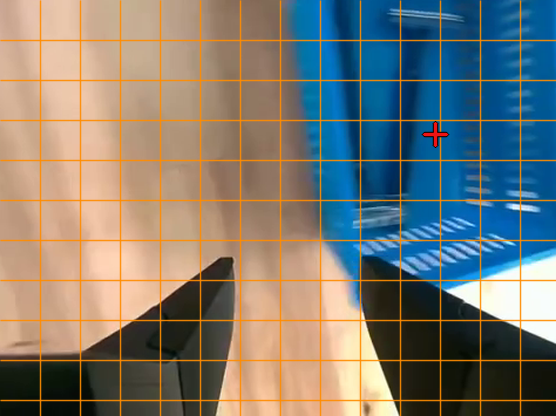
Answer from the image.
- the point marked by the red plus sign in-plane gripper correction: right 3.4 inches, up 0.7 inches
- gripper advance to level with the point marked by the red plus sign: 4.7 inches
